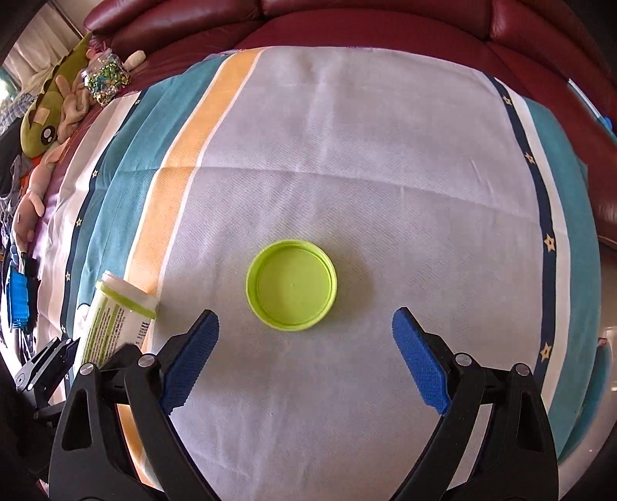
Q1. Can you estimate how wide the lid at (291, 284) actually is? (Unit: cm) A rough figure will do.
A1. About 6 centimetres across.

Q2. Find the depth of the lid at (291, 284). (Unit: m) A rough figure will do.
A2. About 0.15 metres from the camera.

